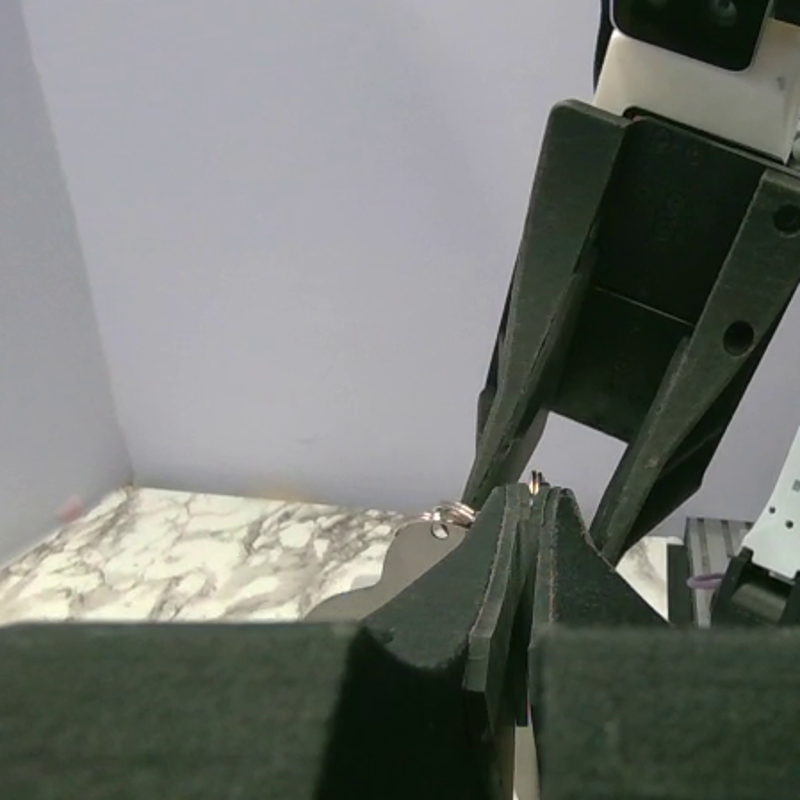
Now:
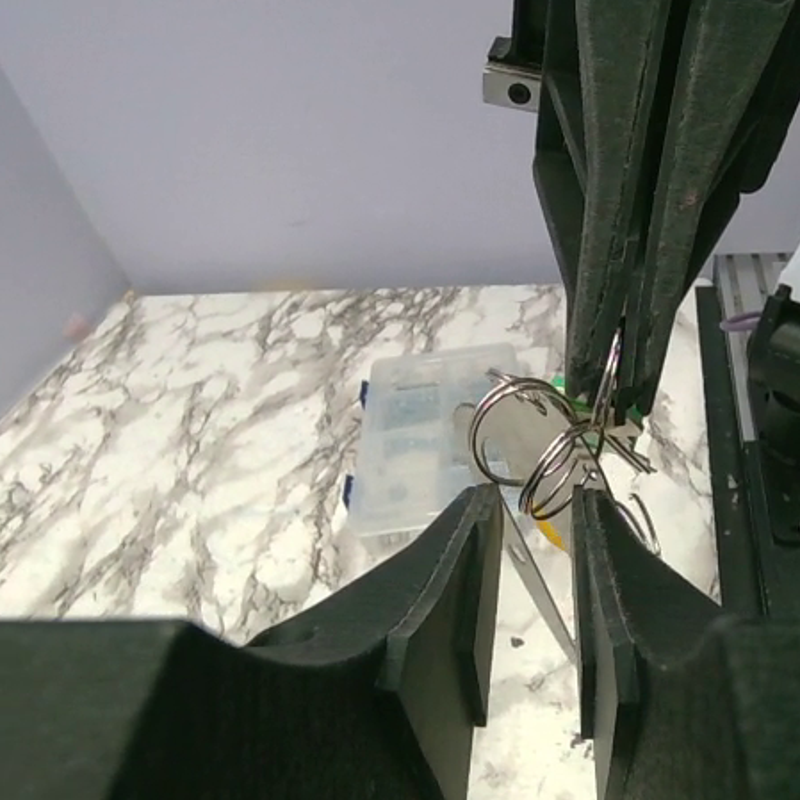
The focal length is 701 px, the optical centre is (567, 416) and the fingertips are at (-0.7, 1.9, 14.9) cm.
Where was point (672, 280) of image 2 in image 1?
[627, 514]
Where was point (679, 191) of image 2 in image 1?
[647, 456]
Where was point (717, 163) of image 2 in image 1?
[677, 443]
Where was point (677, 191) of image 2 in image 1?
[645, 455]
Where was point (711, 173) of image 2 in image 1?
[672, 450]
